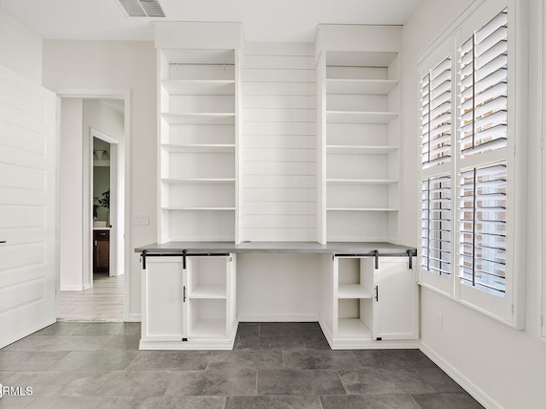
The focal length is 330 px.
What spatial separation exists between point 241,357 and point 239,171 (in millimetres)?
1603

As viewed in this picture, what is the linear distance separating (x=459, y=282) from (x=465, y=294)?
0.29 ft

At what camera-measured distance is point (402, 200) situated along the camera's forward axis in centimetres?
315

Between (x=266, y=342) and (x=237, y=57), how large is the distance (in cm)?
260

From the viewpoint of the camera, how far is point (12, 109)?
293 cm

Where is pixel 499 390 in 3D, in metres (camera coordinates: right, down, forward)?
(1.27, 1.04, 1.88)

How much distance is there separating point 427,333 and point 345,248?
0.94 meters

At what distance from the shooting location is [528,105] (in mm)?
1648

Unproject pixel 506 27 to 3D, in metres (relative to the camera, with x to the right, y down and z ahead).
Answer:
(1.22, -0.93, 1.75)

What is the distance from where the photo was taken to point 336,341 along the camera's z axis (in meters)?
2.82

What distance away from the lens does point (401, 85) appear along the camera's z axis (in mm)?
3161

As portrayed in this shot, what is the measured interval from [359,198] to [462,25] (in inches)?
67.6

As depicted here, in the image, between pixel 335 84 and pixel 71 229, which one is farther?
pixel 71 229

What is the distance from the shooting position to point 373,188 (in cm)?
345

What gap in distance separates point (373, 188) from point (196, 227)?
6.13 ft

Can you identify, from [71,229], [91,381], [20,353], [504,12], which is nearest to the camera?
[504,12]

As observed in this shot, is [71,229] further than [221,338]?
Yes

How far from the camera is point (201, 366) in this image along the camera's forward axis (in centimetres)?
250

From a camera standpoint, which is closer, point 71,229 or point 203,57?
point 203,57

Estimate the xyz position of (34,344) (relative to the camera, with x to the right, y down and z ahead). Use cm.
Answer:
(-207, 122, 289)

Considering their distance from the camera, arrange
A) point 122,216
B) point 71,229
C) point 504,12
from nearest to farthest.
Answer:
1. point 504,12
2. point 71,229
3. point 122,216

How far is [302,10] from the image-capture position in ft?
9.50

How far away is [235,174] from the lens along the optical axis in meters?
3.13
